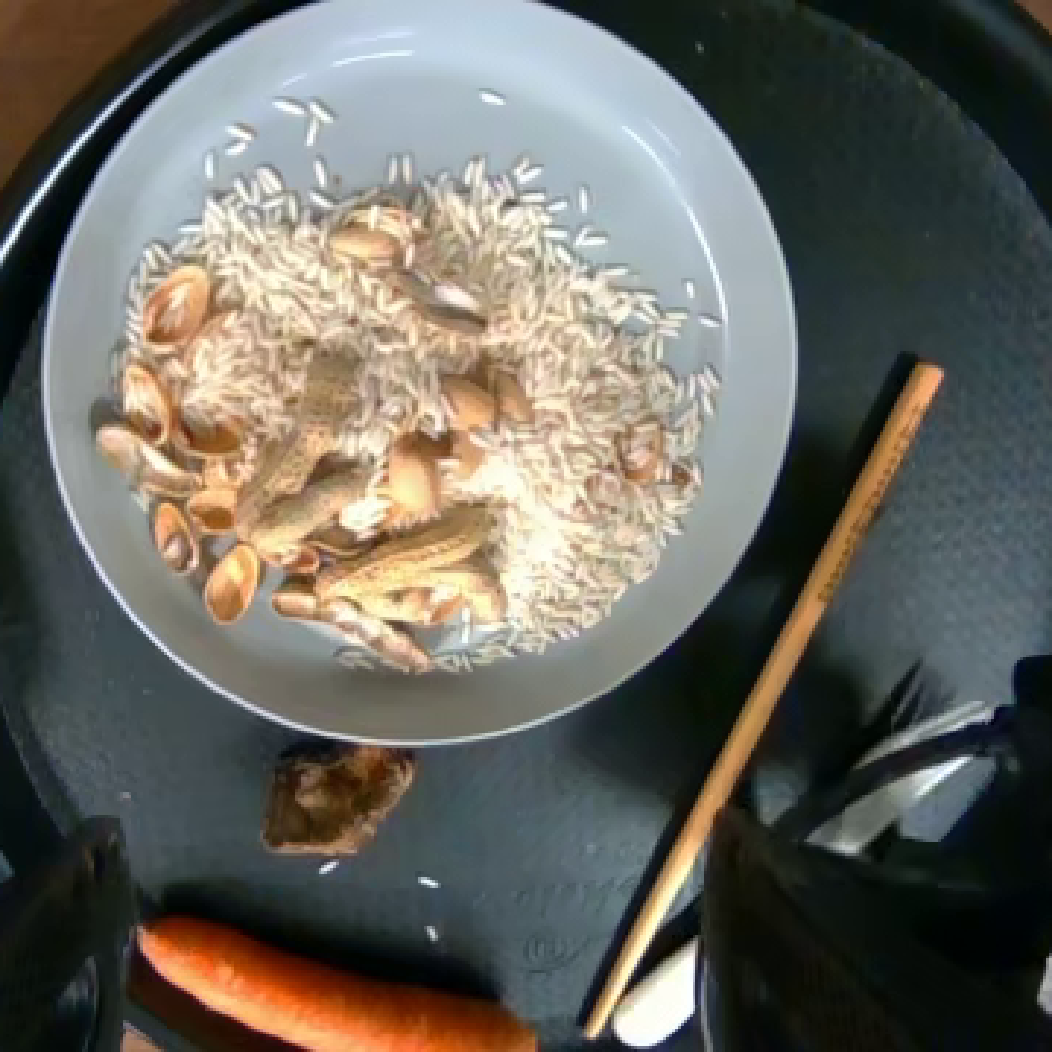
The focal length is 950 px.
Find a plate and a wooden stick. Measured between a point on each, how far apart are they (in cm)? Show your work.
Plate: pixel (407, 68), depth ≈ 22.4 cm
Wooden stick: pixel (927, 378), depth ≈ 26.6 cm
Offset across the image ≈ 16.1 cm
Depth offset = 26.6 - 22.4 = 4.2 cm
Distance = sqrt(offset across the image^2 + depth offset^2) = sqrt(16.1^2 + 4.2^2) = 16.6 cm
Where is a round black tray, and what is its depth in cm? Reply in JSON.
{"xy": [965, 206], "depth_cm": 25.7}
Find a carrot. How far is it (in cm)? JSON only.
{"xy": [328, 1009], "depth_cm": 28.6}
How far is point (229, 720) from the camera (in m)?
0.272
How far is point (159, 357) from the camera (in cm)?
23.4
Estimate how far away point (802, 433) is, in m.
0.270
